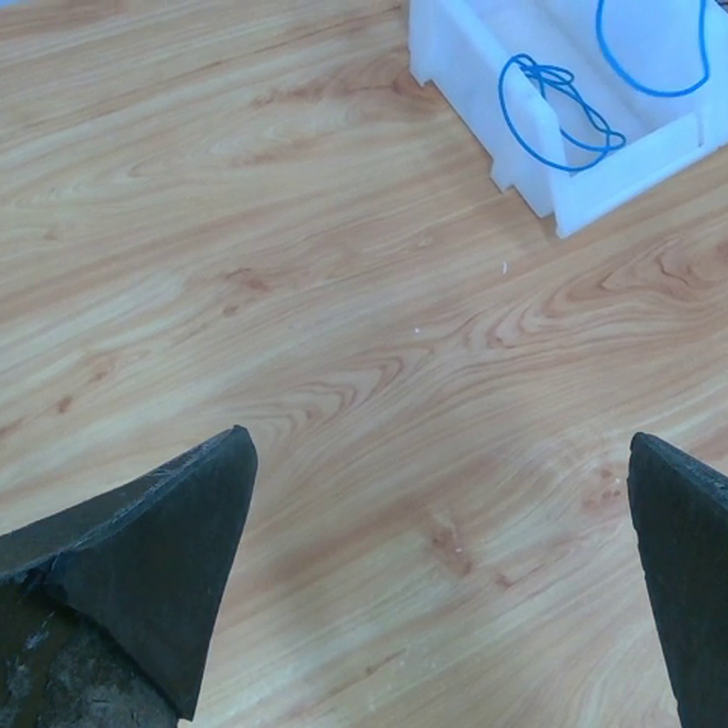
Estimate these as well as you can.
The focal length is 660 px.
In the left-right direction, how far is the white three-compartment tray near (470,34) from the fingers, in cm? 1.4 centimetres to the right.
Distance the end effector must still advance to come level with the white three-compartment tray near (470,34), in cm? About 26.2 centimetres.
